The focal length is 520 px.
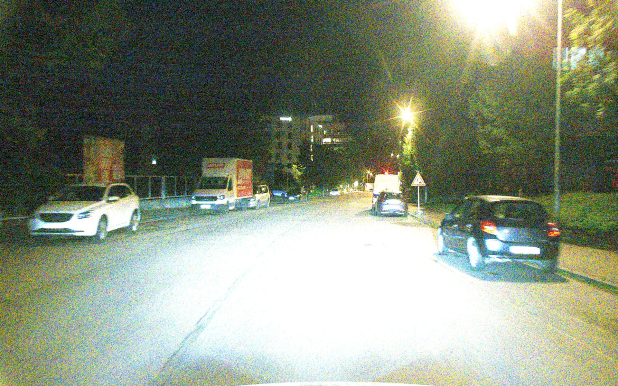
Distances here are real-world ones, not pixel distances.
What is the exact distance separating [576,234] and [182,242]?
38.8 feet

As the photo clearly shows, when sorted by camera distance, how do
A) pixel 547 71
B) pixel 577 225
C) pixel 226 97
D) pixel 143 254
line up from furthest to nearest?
pixel 226 97 > pixel 547 71 > pixel 577 225 > pixel 143 254

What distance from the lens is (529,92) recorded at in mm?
26414

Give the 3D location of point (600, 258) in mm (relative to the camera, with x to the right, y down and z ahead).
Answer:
(6378, 1456, 11559)

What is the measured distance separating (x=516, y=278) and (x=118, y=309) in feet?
22.7

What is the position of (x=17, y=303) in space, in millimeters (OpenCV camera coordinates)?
(-4029, 1476, 7062)

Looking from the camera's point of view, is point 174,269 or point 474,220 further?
point 474,220

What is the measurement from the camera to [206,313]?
260 inches

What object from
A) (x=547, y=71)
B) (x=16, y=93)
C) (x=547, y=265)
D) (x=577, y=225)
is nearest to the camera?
(x=547, y=265)

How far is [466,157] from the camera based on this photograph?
125ft

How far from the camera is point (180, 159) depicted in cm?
3687

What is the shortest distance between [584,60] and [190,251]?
13.2 m

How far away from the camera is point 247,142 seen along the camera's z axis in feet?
125

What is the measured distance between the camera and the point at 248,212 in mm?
32048

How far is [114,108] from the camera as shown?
123ft

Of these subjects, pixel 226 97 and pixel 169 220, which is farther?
pixel 226 97

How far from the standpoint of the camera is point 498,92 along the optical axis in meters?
24.2

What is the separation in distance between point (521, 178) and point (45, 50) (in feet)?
71.5

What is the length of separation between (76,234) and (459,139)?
1161 inches

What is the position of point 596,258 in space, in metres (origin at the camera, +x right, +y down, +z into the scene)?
(6.30, 1.46, 11.60)

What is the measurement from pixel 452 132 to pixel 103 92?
81.2 feet

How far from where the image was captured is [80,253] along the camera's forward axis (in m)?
12.3
